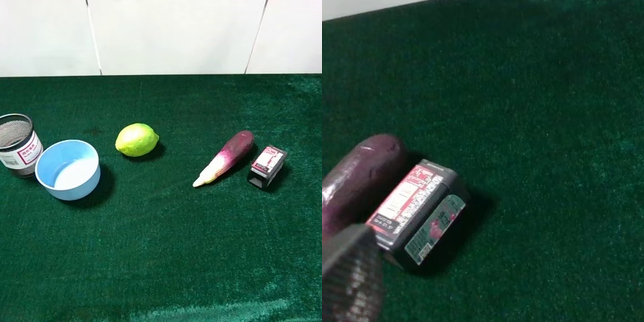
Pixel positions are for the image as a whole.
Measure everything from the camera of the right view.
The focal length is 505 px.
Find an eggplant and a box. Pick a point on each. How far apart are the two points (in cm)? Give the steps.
Eggplant: at (343, 185), depth ≈ 42.6 cm
Box: at (418, 213), depth ≈ 39.6 cm
Difference across the image ≈ 7.3 cm
Depth difference = 42.6 − 39.6 = 3.0 cm
Total distance = √(difference across the image² + depth difference²) = √(7.3² + 3.0²) = 7.9 cm
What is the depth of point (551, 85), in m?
0.537
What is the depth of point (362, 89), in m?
0.562
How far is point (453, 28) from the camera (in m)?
0.617
